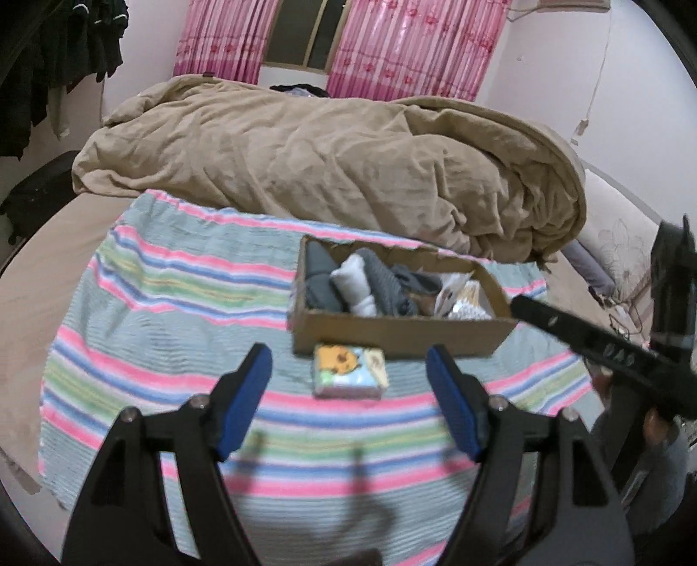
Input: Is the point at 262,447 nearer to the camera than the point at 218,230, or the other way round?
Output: Pretty sure it's the point at 262,447.
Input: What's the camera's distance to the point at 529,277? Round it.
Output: Somewhere near 48 centimetres.
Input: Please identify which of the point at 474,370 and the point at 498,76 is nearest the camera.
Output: Pretty sure it's the point at 474,370.
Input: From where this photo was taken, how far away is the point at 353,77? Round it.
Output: 202 centimetres.
